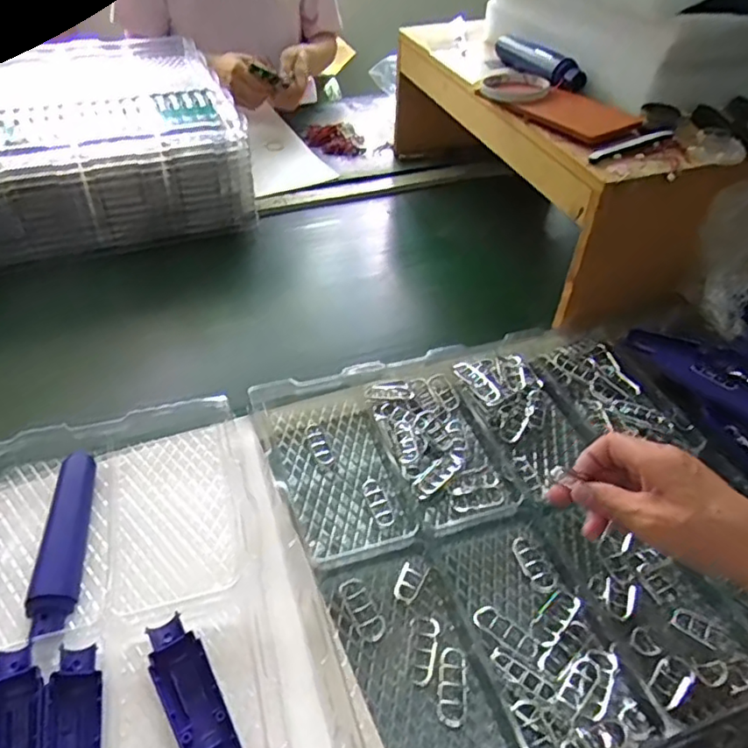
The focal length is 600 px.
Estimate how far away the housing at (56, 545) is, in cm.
51.5
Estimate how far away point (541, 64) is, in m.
0.806
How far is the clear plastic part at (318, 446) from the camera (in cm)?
61.0
